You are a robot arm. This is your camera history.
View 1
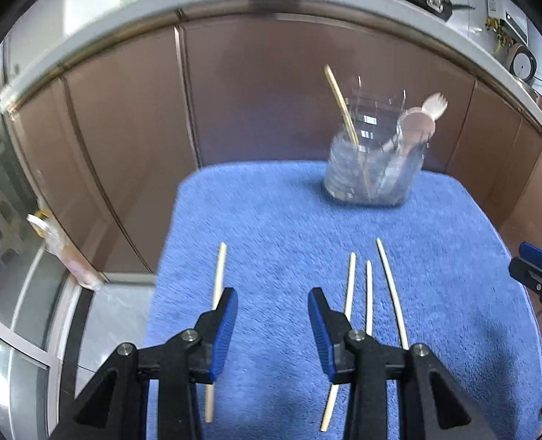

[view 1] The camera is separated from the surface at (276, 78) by 29.4 centimetres.
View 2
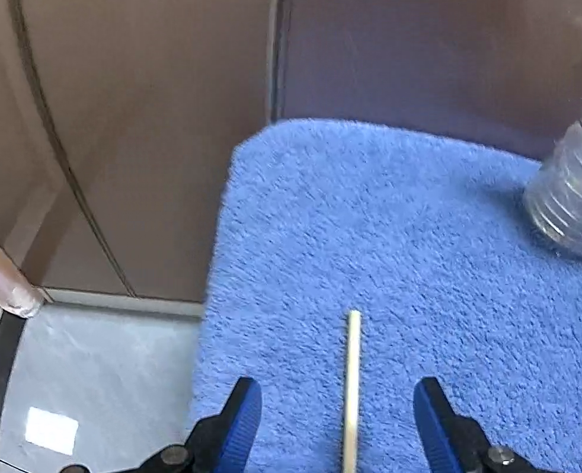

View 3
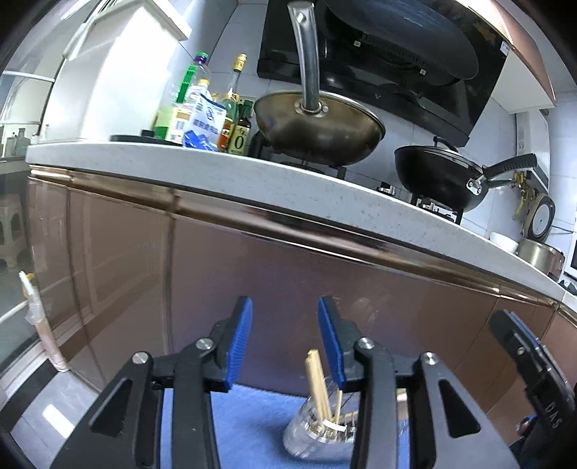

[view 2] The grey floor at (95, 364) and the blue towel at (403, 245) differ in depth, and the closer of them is the blue towel.
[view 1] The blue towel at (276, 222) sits 28.8 centimetres from the camera.
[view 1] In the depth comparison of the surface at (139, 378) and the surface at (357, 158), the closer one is the surface at (139, 378).
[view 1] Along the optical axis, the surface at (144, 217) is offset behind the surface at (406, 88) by 18.5 centimetres.
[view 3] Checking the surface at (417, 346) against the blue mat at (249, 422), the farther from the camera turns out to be the surface at (417, 346).
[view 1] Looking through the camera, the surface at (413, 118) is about 22.4 centimetres away.
